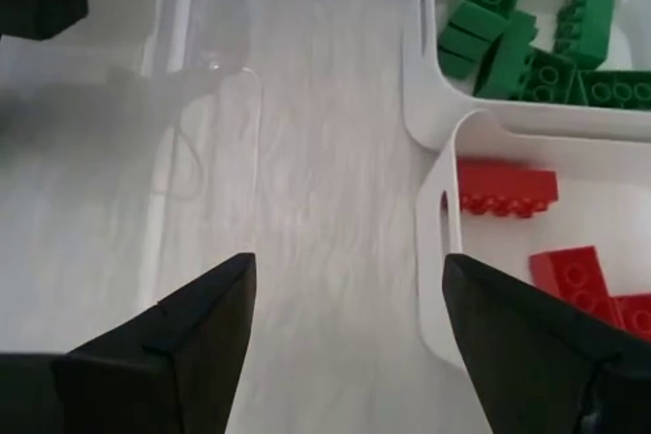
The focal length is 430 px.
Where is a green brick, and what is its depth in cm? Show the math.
Position in the image: (585, 15)
Edge pixels: (558, 22), (608, 30)
Size in the image = √((608 − 558)² + (30 − 22)²) = 51 px
True size ≈ 3.5 cm
Depth = focal length × true size ÷ size in the image = 430 × 3.5 ÷ 51 = 29.5 cm
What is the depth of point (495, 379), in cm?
8.1
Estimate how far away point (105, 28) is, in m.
0.318
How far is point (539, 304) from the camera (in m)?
0.075
